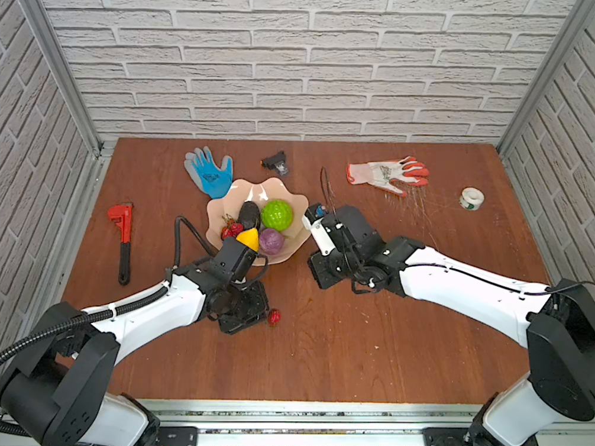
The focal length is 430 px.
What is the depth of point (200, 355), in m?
0.86
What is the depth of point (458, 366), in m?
0.86
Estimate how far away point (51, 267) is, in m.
1.04
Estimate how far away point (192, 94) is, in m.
1.15
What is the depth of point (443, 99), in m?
1.18
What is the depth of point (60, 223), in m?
1.10
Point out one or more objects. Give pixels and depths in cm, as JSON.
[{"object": "green bumpy fake fruit", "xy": [277, 215], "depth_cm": 99.4}, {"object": "blue work glove", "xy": [214, 181], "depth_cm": 114.4}, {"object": "black small relay part", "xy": [278, 162], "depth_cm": 118.7}, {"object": "white red work glove", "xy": [389, 175], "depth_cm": 117.7}, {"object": "white tape roll", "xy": [472, 198], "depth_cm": 110.5}]
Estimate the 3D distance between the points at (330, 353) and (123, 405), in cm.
43.0
